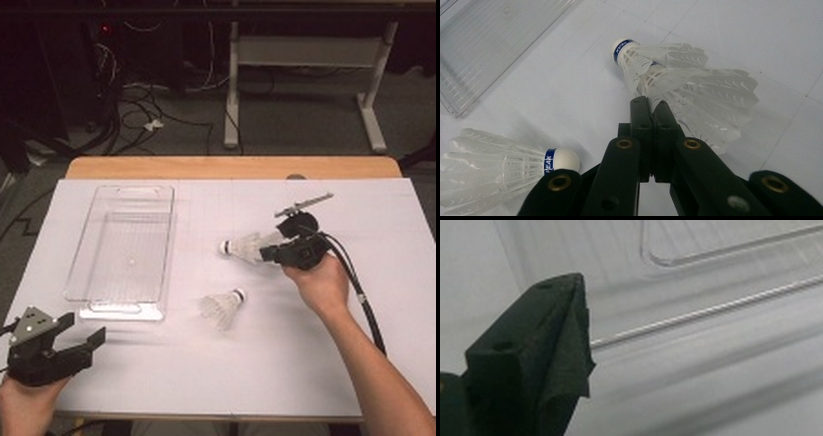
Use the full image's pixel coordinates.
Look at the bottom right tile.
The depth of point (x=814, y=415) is 5.5in.
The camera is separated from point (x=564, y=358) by 3.7in.
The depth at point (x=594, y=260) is 4.5in.
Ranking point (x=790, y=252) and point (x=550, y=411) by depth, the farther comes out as point (x=790, y=252).
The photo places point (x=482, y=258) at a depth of 6.9in.
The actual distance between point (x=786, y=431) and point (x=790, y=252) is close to 3.2in.
